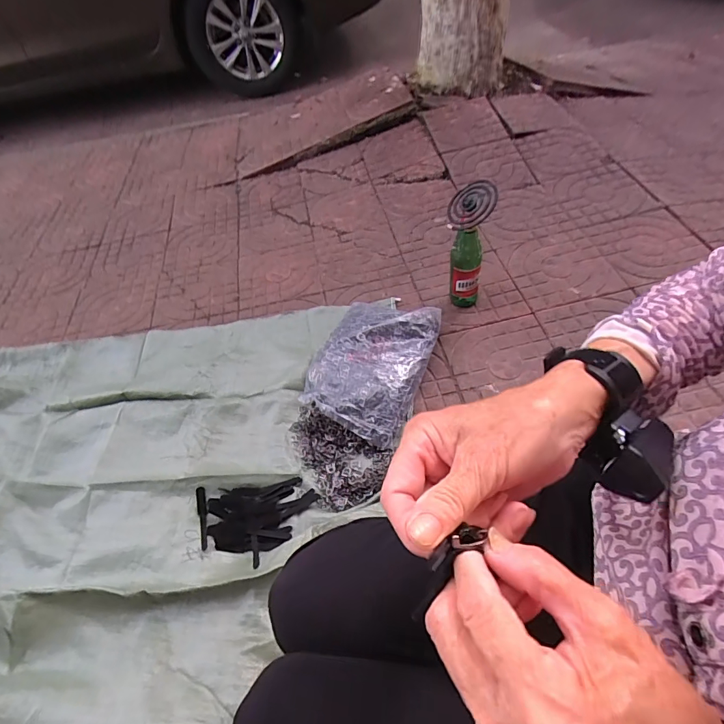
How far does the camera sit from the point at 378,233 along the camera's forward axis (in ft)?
4.063

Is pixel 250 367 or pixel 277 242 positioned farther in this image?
pixel 277 242

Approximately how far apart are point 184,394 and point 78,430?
0.793ft

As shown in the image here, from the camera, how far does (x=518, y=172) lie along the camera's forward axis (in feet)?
4.342

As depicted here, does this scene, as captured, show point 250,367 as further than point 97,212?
No

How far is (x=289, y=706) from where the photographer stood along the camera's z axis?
1.040 ft

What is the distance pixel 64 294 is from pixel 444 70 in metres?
1.550

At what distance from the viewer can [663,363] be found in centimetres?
28.0

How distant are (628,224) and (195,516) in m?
1.317

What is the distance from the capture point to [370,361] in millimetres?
882

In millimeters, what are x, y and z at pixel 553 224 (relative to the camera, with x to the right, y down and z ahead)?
(548, -395, 1169)

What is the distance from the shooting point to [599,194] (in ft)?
4.017

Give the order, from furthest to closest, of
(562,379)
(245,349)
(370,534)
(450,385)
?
(245,349) > (450,385) > (370,534) > (562,379)

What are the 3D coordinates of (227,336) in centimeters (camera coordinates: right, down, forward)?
(-34.3, -6.4, 104.1)

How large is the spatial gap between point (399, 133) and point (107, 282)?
1.105 meters

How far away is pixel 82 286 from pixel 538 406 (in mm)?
1361

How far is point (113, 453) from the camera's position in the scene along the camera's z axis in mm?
862

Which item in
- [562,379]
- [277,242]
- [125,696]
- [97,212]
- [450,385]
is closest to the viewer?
[562,379]

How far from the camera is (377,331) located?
936 mm

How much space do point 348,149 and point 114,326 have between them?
97.1cm

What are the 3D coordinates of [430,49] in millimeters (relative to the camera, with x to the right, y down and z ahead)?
(268, -1232, 1606)

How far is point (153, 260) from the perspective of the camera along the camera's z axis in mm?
1249

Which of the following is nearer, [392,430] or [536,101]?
[392,430]
